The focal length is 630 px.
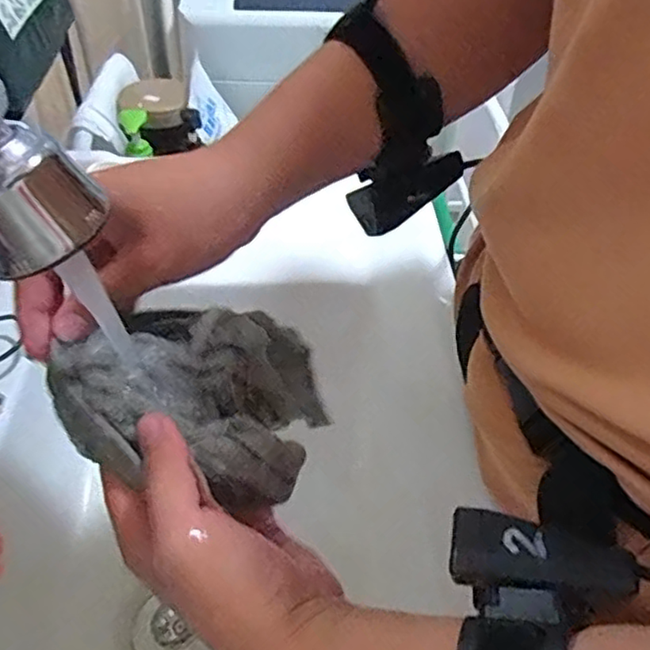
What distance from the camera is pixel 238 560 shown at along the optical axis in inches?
9.51

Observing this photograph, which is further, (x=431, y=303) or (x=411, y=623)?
(x=431, y=303)

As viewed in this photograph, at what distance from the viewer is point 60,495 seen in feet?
1.62

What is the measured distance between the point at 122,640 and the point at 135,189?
0.34 metres

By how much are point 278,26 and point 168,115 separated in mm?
284

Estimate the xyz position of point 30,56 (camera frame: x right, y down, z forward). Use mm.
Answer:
(-273, -249, 589)

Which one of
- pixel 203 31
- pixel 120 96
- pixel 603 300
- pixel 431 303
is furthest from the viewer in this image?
pixel 203 31

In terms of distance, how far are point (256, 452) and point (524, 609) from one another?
124 mm

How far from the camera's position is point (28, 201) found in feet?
0.72

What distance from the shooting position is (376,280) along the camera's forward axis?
0.56 metres

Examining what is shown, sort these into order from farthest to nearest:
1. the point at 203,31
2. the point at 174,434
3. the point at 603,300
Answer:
the point at 203,31, the point at 174,434, the point at 603,300

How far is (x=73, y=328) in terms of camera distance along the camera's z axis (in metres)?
0.31

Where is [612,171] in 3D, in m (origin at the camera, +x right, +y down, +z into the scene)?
(0.096, -0.051, 0.212)

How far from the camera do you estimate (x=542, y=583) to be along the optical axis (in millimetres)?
243

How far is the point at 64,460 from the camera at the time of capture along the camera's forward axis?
0.50m

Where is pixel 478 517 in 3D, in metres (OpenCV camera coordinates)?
(0.064, 0.080, 0.265)

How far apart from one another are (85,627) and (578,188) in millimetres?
441

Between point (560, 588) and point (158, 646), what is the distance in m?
0.33

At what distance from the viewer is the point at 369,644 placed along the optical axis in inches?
9.11

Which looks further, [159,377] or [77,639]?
[77,639]

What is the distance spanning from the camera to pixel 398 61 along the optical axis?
0.33 meters

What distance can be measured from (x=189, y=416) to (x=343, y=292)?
28.5 cm

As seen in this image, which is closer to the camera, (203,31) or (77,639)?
(77,639)
